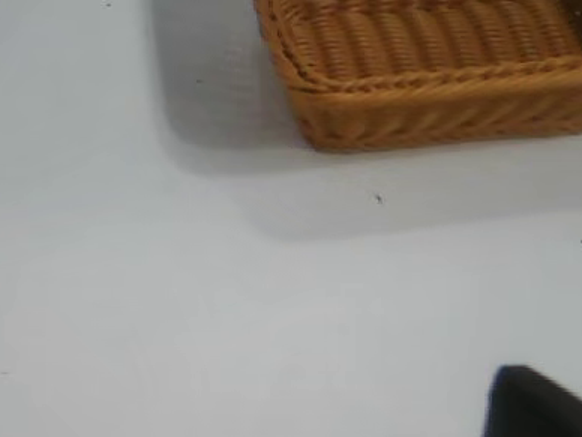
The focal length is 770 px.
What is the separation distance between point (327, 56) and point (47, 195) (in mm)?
194

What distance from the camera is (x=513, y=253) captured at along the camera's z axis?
413mm

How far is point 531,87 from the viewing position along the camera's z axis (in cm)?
38.8

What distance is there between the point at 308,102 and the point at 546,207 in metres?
0.148

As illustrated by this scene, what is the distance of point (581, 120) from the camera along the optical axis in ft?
1.484

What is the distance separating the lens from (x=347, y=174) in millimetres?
436

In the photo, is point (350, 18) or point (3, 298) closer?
point (3, 298)

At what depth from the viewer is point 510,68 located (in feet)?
1.252

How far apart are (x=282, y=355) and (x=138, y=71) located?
210 mm

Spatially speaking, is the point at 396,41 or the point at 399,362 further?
the point at 396,41

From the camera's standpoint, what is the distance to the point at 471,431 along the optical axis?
348 mm

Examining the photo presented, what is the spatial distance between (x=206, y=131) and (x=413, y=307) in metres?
0.157

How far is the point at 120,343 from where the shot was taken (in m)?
0.361

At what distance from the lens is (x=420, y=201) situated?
1.405 feet

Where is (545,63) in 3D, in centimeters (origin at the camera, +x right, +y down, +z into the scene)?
(12.1, -7.4, 38.7)

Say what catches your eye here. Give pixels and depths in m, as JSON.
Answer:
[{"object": "basket", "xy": [462, 113], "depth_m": 0.413}]

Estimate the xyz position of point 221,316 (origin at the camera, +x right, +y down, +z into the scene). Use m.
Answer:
(-0.034, 0.048, 0.374)

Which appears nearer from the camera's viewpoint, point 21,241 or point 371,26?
point 21,241
